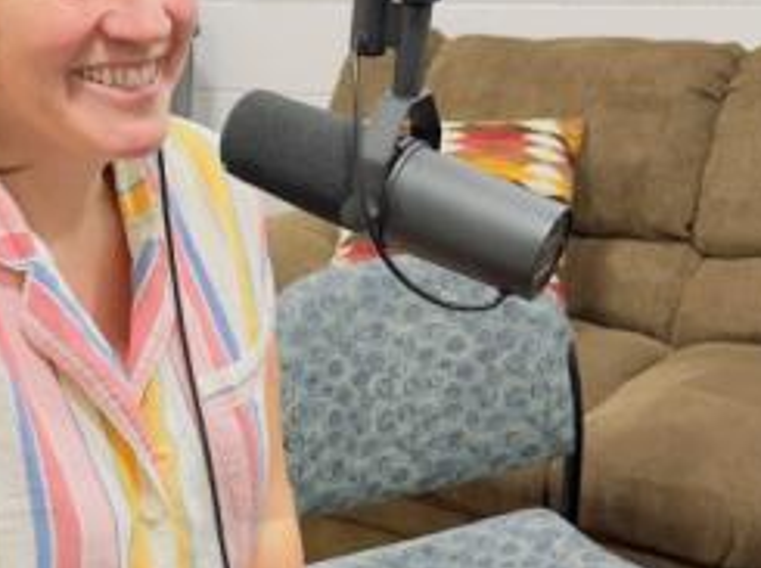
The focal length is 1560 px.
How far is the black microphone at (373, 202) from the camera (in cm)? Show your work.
Edge pixels: (226, 117), (561, 256)
True size parallel to the image plane ≈ 19.9 cm
Size in pixels = sqrt((561 - 226)^2 + (256 - 117)^2) = 363 px
Depth = focal length * true size / size in pixels = 1560 * 19.9 / 363 = 85.5 cm
